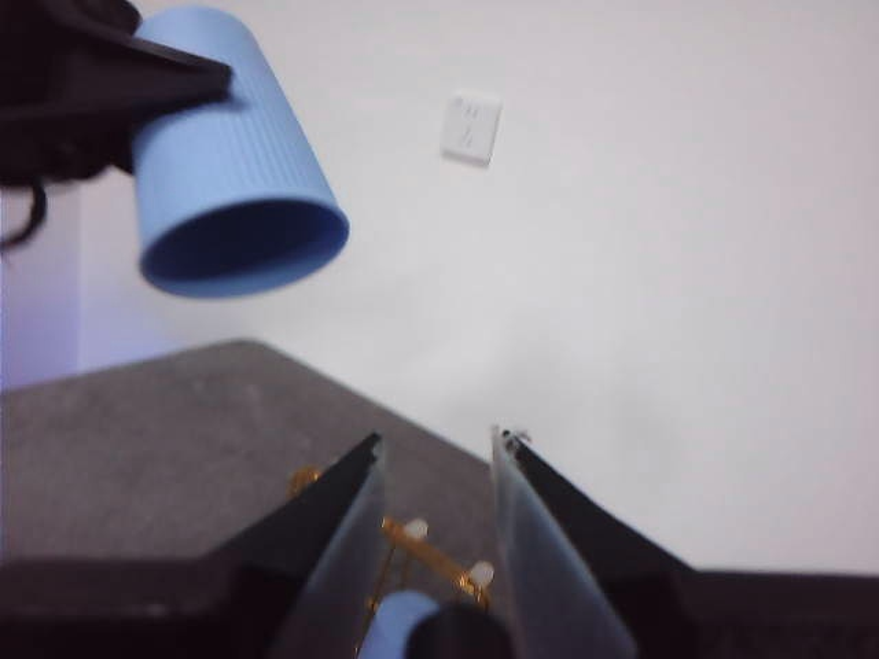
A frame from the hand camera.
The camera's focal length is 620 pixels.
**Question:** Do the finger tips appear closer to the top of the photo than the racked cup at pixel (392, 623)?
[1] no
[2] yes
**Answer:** 2

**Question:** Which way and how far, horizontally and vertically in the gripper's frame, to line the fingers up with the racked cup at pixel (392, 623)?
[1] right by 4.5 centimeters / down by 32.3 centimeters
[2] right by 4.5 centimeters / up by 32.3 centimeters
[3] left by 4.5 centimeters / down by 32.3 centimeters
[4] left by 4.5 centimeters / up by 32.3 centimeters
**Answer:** 3

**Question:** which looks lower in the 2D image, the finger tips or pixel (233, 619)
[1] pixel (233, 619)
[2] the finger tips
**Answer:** 1

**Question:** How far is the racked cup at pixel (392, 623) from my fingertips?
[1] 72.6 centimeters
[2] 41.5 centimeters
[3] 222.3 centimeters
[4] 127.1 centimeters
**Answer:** 2

